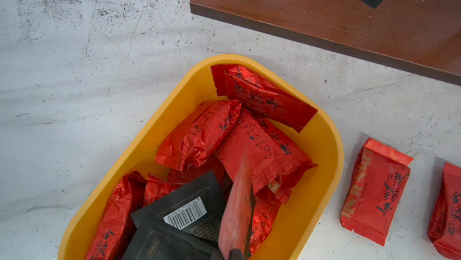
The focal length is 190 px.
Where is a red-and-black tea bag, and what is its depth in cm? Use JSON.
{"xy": [242, 84], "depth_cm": 17.4}
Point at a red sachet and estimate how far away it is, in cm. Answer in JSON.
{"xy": [116, 230], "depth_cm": 15.1}
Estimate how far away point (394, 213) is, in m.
0.225
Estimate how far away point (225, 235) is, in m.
0.092
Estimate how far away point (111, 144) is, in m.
0.224
